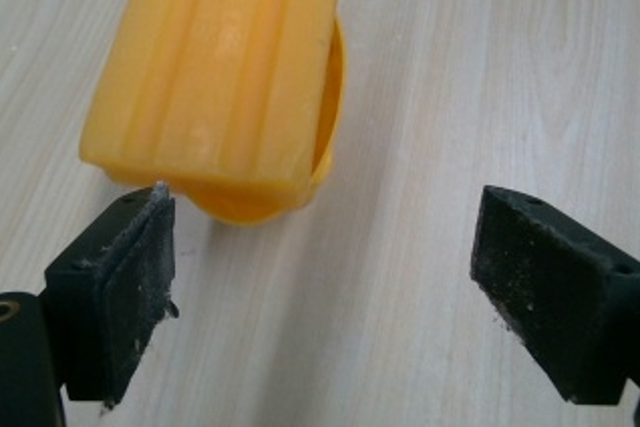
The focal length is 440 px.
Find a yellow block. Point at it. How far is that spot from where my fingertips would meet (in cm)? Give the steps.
Where the fingertips would meet: at (323, 214), depth ≈ 11.4 cm
Yellow block: at (212, 115), depth ≈ 13.2 cm
Ahead = object depth - fingertip depth = 13.2 - 11.4 = 1.8 cm
Right of the fingertips ≈ -3.2 cm
Down from the fingertips ≈ -2.8 cm
Distance = sqrt(ahead^2 + right^2 + down^2) = sqrt(1.8^2 + (-3.2)^2 + (-2.8)^2) = 4.6 cm
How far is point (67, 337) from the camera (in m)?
0.07
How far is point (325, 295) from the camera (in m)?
0.20
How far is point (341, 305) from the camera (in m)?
0.19
